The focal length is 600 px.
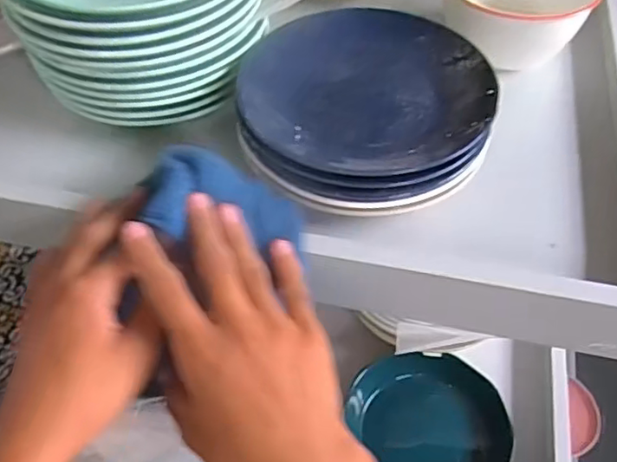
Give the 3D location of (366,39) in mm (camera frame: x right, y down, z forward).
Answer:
(46, -152, 474)

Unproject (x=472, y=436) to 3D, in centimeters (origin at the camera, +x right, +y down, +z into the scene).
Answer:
(17.4, 21.8, 63.7)

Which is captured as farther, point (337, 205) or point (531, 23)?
point (531, 23)

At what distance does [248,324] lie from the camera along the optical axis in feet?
1.100

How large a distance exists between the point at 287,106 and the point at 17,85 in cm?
40.4

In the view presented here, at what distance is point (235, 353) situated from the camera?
1.066 ft

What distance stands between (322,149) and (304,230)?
2.24 inches

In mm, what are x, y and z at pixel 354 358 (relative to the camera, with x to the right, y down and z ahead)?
(54, 150, 707)

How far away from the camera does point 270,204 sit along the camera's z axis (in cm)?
39.7

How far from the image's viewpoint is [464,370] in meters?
0.665

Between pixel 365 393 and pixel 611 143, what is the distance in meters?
0.355

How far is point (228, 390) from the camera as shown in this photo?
0.315 m

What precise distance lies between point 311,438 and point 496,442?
1.264 feet

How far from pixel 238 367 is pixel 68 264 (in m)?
0.129

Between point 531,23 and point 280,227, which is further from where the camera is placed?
point 531,23

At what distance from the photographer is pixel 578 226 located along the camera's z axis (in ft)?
1.414

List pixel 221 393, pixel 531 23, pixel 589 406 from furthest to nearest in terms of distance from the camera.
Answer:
pixel 589 406, pixel 531 23, pixel 221 393

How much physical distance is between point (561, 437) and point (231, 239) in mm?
452

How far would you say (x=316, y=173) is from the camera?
15.66 inches

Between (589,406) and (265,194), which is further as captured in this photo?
(589,406)

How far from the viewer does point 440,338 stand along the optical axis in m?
0.559

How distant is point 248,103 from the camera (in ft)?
1.374

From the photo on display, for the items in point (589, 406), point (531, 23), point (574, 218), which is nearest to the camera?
point (574, 218)
